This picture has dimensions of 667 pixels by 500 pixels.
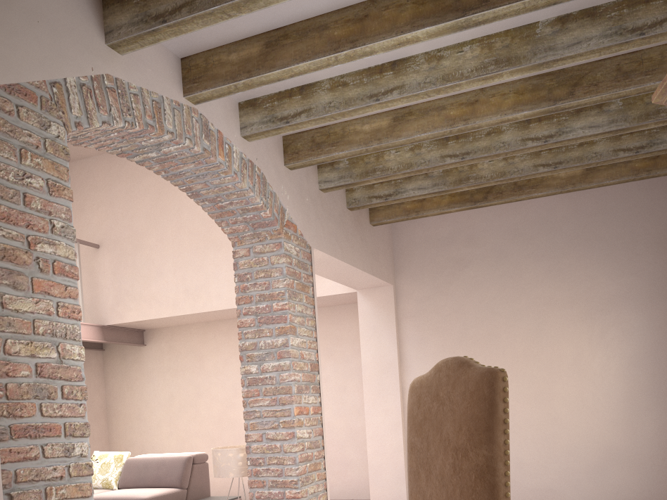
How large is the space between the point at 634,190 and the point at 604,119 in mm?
1732

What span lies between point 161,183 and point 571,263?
15.3 feet

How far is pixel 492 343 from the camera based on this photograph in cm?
594

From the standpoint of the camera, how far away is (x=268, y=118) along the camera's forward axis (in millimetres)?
4005

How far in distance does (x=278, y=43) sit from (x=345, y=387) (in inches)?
179

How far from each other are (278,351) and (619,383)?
124 inches

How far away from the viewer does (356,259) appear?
5535mm

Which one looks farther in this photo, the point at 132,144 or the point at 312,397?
the point at 312,397

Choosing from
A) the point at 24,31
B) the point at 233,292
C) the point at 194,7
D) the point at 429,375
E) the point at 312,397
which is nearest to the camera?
the point at 429,375

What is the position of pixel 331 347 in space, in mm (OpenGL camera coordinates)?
(-26, -1096, -7341)

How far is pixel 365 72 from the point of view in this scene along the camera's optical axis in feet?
12.5

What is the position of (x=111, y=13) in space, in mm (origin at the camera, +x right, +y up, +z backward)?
(-940, 965, -3117)

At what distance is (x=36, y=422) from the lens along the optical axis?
2.29m

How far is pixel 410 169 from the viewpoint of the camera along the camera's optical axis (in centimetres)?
475

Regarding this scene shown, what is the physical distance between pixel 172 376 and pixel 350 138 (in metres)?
4.93

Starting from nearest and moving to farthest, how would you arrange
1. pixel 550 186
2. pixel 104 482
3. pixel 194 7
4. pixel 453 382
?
pixel 453 382 → pixel 194 7 → pixel 550 186 → pixel 104 482

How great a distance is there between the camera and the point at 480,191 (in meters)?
5.62

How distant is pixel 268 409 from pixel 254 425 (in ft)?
0.50

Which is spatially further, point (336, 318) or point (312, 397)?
point (336, 318)

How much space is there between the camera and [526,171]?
16.3ft

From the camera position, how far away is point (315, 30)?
3329 millimetres

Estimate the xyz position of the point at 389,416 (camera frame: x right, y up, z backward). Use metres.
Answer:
(0.55, -1.61, -6.12)

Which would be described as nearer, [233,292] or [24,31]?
[24,31]
